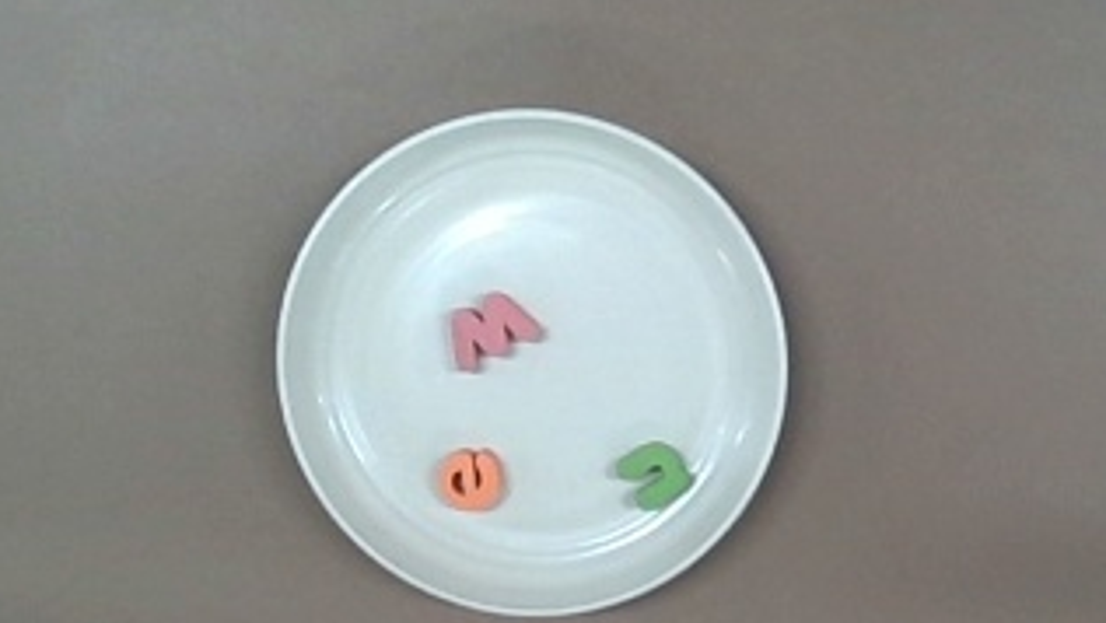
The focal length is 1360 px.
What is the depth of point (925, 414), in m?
0.56
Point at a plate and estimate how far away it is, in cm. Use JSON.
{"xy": [530, 320], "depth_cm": 54.4}
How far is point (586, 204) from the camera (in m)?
0.53
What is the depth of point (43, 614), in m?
0.57
